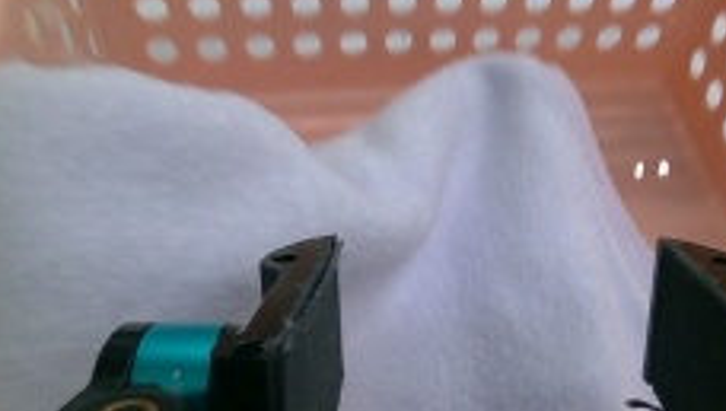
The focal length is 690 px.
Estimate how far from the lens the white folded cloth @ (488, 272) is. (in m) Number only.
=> 0.191
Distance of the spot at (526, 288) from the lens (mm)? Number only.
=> 185
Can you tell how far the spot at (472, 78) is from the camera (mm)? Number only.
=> 211
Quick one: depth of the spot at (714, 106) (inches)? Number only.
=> 8.9
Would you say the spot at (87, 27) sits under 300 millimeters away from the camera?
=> Yes
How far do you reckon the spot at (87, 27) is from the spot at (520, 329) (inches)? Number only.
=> 5.7
